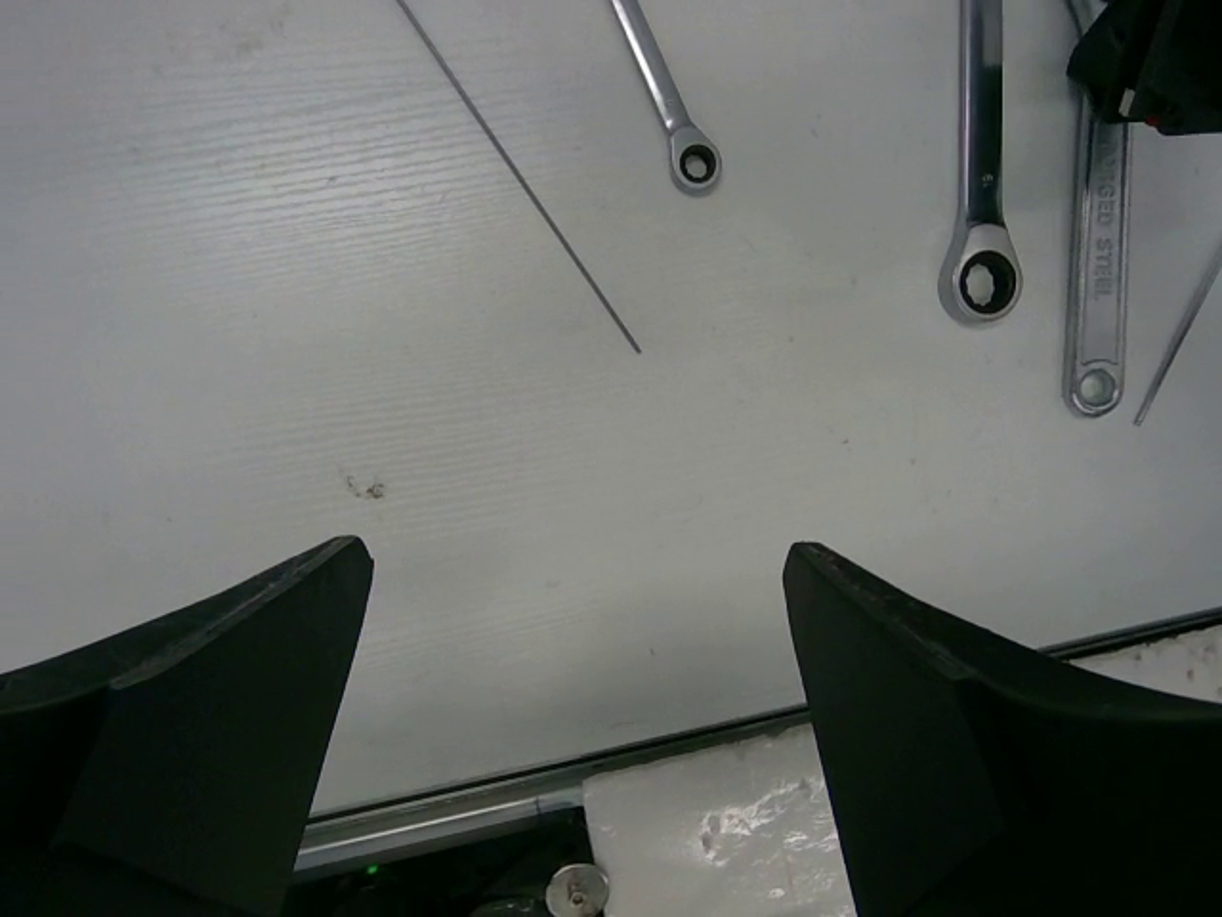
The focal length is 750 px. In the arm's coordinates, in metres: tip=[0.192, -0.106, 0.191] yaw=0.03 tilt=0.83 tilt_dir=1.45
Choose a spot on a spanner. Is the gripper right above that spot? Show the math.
Spanner: pixel (694, 153)
Going straight down, the gripper lands at: (525, 481)
Error right in the picture ≈ 0.073 m
Error up in the picture ≈ 0.142 m
Picture right, in the arm's axes = (cos(yaw), sin(yaw)) = (cos(0.03), sin(0.03)) = (1.000, 0.030)
Picture up, in the arm's axes = (-sin(yaw), cos(yaw)) = (-0.030, 1.000)
Move = error right · picture right + error up · picture up = 0.073 · (1.000, 0.030) + 0.142 · (-0.030, 1.000) = (0.069, 0.144) m
Target = tip + move = (0.192, -0.106) + (0.069, 0.144) = (0.261, 0.038) m
Length of the move = √(0.069² + 0.144²) = 0.160 m
Lined up (within 0.02 m)? 0.160 ≥ 0.02, so no
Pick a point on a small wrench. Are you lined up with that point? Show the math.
Small wrench: pixel (1104, 144)
Going straight down, the gripper lands at: (525, 481)
Error right in the picture ≈ 0.268 m
Error up in the picture ≈ 0.155 m
Picture right, in the arm's axes = (cos(yaw), sin(yaw)) = (cos(0.03), sin(0.03)) = (1.000, 0.030)
Picture up, in the arm's axes = (-sin(yaw), cos(yaw)) = (-0.030, 1.000)
Move = error right · picture right + error up · picture up = 0.268 · (1.000, 0.030) + 0.155 · (-0.030, 1.000) = (0.263, 0.163) m
Target = tip + move = (0.192, -0.106) + (0.263, 0.163) = (0.455, 0.057) m
Length of the move = √(0.263² + 0.163²) = 0.309 m
Lined up (within 0.02 m)? 0.309 ≥ 0.02, so no
